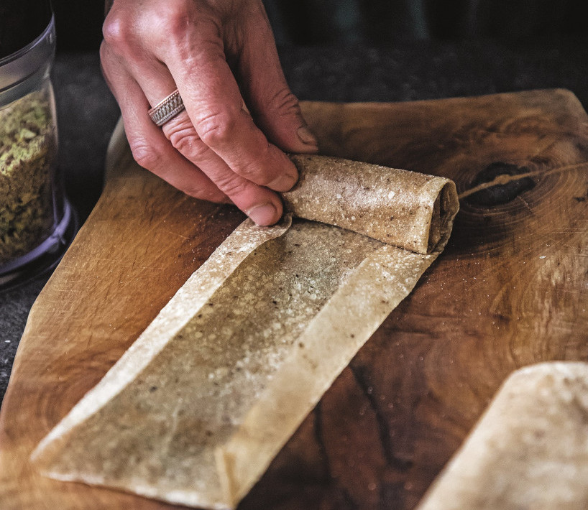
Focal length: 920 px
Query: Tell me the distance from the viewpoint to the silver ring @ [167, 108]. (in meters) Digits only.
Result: 0.492
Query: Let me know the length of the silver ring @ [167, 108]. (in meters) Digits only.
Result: 0.020
